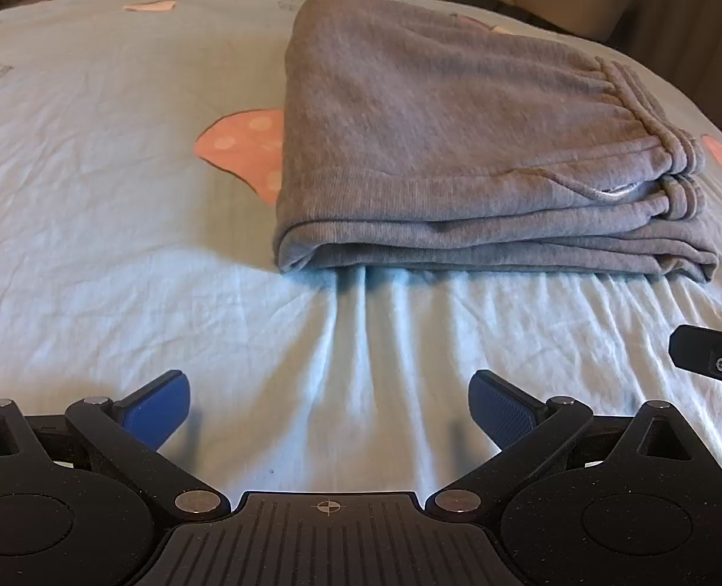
The depth of the point at (x=190, y=427) is 6.6 inches.
The camera sees the point at (x=650, y=344) at a depth of 9.1 inches.
From the look of it, the point at (x=363, y=134) is 9.1 inches from the camera.
Of the point at (x=170, y=342) and the point at (x=76, y=72), the camera is closer to the point at (x=170, y=342).
Seen from the camera, the point at (x=68, y=391) lies at a depth of 6.4 inches.
